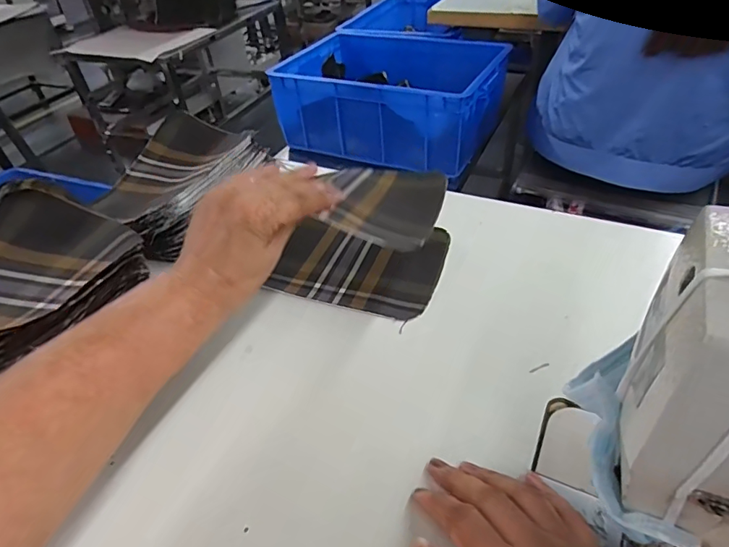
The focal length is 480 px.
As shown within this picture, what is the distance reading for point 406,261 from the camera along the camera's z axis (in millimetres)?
485

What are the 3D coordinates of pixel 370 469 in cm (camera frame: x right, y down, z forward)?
(0.4, 13.6, 33.0)

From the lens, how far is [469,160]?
1150 mm

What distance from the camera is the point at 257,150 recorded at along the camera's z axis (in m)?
0.595

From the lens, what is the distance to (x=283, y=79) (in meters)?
1.158

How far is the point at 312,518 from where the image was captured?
308mm

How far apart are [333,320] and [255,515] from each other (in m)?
0.177

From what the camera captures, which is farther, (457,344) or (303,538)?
(457,344)

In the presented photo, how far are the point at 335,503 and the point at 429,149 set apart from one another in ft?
2.938

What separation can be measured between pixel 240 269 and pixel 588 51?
84.7 cm

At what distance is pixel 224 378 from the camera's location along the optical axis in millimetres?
396

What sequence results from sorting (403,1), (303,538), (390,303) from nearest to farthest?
(303,538) → (390,303) → (403,1)

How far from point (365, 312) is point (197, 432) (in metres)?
0.172

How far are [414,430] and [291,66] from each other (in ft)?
3.800

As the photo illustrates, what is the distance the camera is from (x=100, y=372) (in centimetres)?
27.4

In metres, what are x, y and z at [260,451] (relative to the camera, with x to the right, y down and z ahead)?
(-0.075, 0.129, 0.347)

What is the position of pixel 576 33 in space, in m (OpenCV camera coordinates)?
(0.416, -0.470, 0.937)

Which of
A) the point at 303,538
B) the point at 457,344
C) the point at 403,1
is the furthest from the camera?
the point at 403,1

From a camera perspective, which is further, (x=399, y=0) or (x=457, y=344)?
(x=399, y=0)

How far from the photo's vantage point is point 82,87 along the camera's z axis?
7.369 ft

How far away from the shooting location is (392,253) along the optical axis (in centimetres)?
49.5

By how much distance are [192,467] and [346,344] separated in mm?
152
